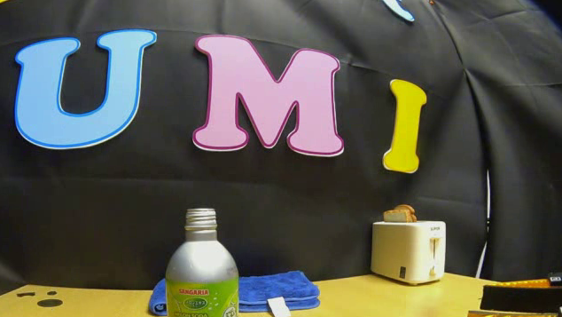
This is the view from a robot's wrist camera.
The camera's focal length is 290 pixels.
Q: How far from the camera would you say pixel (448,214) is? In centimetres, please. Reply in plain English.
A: Roughly 82.1 centimetres.
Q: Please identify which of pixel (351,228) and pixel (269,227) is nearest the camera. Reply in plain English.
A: Going with pixel (269,227).
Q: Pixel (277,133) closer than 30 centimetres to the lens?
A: no
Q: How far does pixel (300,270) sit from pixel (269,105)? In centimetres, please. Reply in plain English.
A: Somewhere around 43.2 centimetres.
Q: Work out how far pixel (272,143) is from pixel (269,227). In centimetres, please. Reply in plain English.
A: My estimate is 20.6 centimetres.
